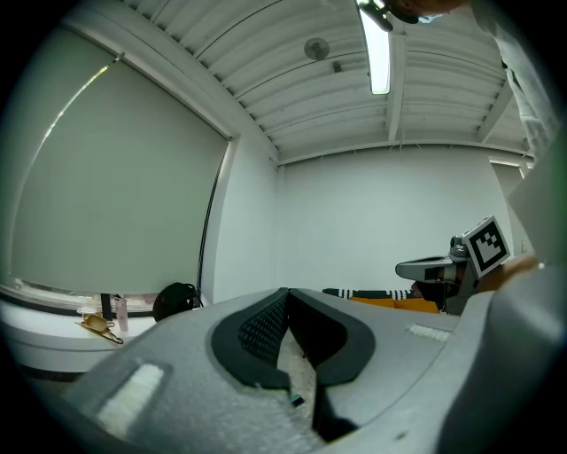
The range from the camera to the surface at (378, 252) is 1.464 m.
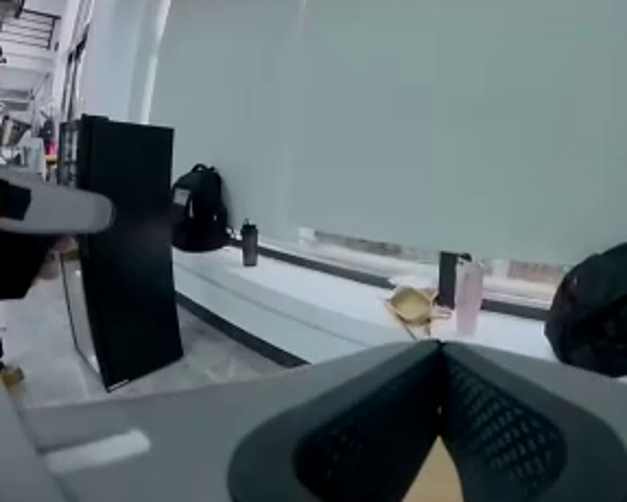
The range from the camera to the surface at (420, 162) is 1.139 m.
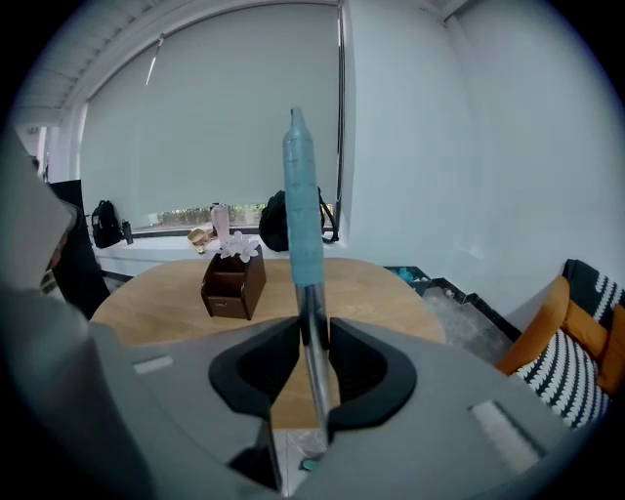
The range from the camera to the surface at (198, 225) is 1.094 m.
